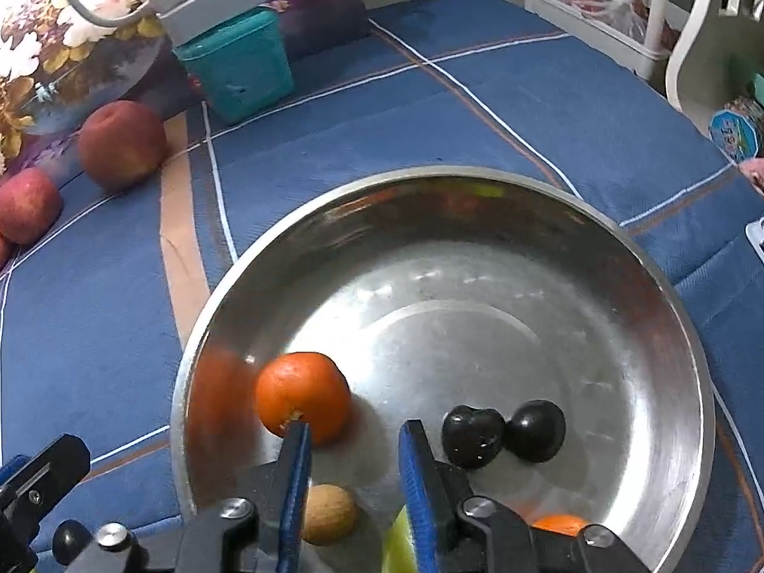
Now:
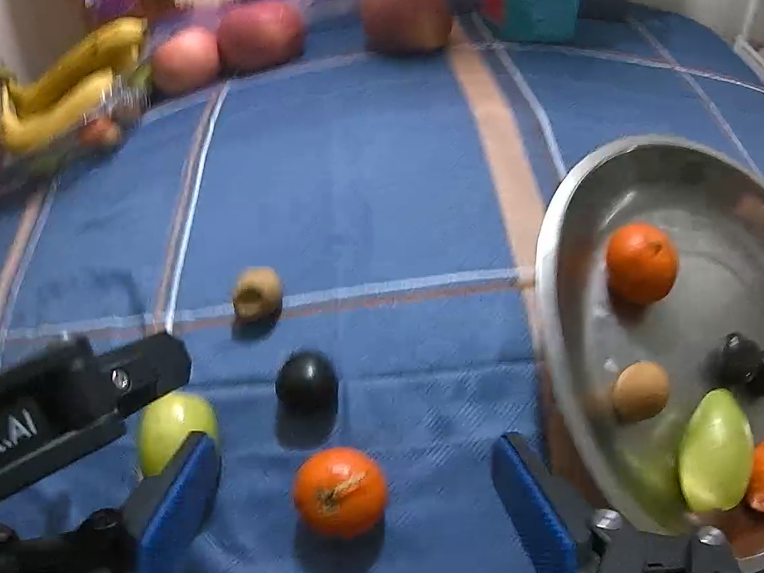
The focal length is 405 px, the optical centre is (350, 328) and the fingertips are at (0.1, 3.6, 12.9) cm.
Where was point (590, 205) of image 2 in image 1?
[244, 324]
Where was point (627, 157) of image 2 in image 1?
[278, 247]
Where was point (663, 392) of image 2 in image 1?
[337, 518]
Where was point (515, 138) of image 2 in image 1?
[196, 259]
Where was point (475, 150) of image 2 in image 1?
[162, 289]
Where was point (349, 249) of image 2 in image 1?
[83, 423]
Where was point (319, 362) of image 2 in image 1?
[73, 530]
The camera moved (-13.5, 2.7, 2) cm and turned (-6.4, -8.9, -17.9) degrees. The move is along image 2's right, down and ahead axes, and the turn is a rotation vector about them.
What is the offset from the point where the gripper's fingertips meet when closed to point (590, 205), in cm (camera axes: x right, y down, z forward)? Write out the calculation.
Same point in image 1: (244, 324)
Lens distortion: too large to triangulate
Depth by eye ~ 17.0 cm
Right of the camera ~ 12.0 cm
Down from the camera ~ -6.2 cm
Offset = (right, down, depth) - fingertips = (12.0, -6.2, 17.0) - (0.1, 3.6, 12.9) = (11.9, -9.8, 4.1) cm
Between the fingers? no
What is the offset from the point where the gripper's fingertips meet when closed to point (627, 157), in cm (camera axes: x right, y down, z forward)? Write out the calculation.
Same point in image 1: (278, 247)
Lens distortion: too large to triangulate
Depth by eye ~ 16.6 cm
Right of the camera ~ 14.9 cm
Down from the camera ~ -9.2 cm
Offset = (right, down, depth) - fingertips = (14.9, -9.2, 16.6) - (0.1, 3.6, 12.9) = (14.8, -12.8, 3.7) cm
Between the fingers? no
